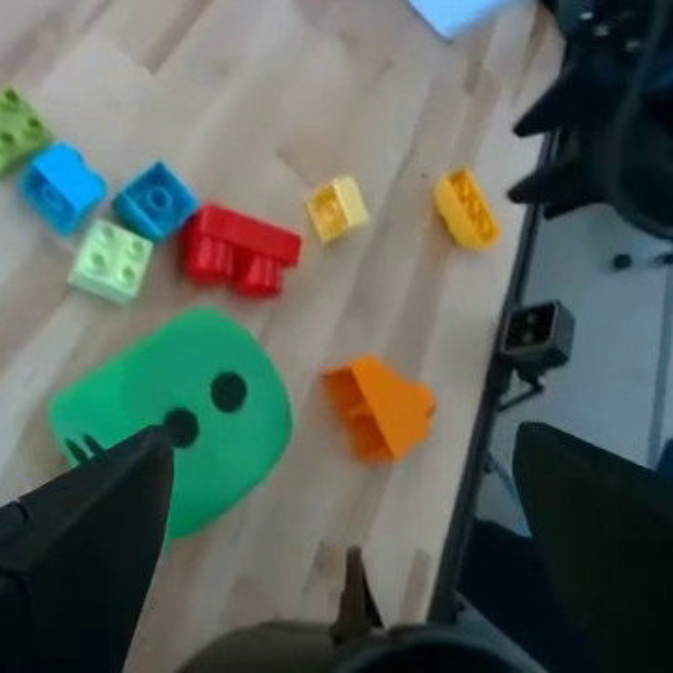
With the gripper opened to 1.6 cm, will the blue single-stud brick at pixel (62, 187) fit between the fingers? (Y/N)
N

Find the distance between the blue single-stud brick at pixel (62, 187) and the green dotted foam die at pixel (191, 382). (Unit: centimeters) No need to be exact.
12 cm

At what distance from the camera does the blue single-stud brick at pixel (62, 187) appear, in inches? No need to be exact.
11 in

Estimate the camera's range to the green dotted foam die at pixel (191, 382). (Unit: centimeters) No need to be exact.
25 cm

